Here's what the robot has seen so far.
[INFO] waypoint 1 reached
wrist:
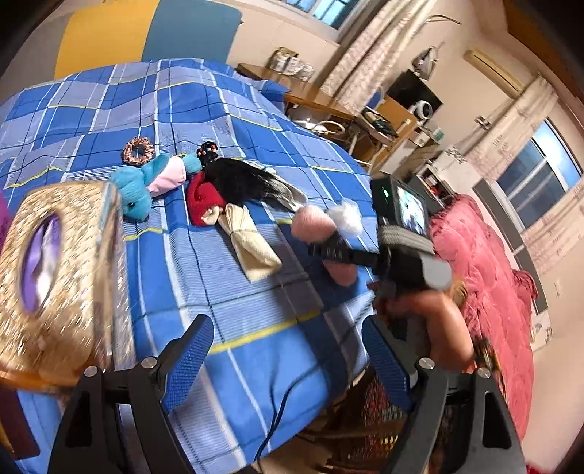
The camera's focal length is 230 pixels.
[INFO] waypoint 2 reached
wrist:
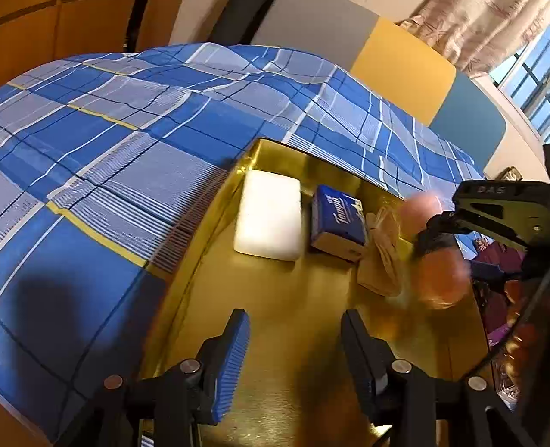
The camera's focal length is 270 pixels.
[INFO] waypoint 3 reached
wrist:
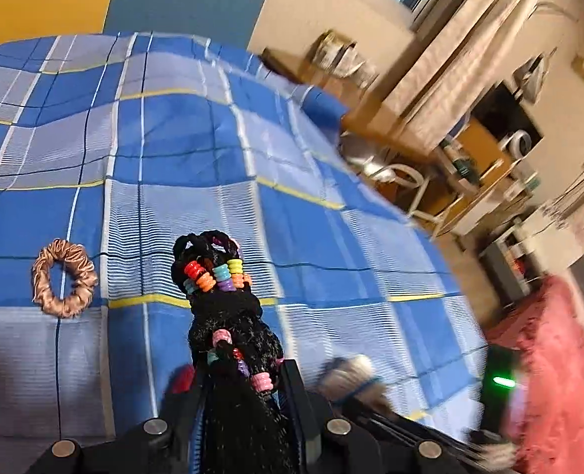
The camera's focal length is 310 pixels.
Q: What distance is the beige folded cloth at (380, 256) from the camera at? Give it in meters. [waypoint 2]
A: 0.238 m.
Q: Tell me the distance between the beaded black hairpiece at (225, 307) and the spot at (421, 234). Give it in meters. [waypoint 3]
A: ~0.552 m
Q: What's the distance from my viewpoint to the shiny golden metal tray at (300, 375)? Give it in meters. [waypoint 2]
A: Its depth is about 0.164 m.
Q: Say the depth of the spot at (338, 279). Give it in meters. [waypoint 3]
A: Looks like 0.367 m.
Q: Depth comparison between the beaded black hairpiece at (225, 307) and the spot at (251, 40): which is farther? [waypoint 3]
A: That would be the spot at (251, 40).
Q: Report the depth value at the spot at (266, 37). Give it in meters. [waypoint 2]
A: Looks like 0.806 m.
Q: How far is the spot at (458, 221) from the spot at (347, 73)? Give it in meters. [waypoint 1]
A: I'd say 1.190 m.
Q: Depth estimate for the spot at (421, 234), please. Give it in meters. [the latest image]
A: I'd say 0.592 m.
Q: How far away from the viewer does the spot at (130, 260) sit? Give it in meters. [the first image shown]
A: The camera is 0.209 m from the spot at (130, 260).
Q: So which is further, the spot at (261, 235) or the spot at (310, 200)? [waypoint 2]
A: The spot at (310, 200), I'd say.
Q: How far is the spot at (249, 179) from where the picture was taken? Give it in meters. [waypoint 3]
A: 0.364 m, roughly.
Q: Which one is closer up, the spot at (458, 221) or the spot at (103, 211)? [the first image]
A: The spot at (103, 211) is closer to the camera.
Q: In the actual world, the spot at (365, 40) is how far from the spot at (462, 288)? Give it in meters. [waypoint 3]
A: Roughly 1.499 m in a straight line.
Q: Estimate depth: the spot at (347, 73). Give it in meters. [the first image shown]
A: 1.117 m or so.
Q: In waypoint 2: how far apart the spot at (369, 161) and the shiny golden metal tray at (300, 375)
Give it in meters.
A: My estimate is 0.390 m.
